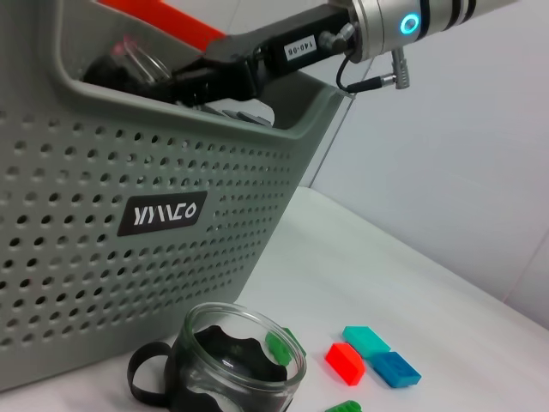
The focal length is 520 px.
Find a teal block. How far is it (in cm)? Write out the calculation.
Location: (361, 338)
Opposite edges: (349, 326), (377, 353)
Apparent span = √((377 − 349)² + (353 − 326)²) = 39 px
True span ≈ 3.4 cm
Depth = focal length × true span ÷ apparent span = 520 × 3.4 ÷ 39 = 45.3 cm
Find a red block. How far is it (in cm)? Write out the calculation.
Location: (341, 356)
Opposite edges: (332, 345), (360, 377)
Apparent span = √((360 − 332)² + (377 − 345)²) = 43 px
True span ≈ 3.2 cm
Depth = focal length × true span ÷ apparent span = 520 × 3.2 ÷ 43 = 38.7 cm
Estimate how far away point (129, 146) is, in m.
0.224
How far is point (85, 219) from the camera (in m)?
0.226
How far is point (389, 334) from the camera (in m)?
0.522
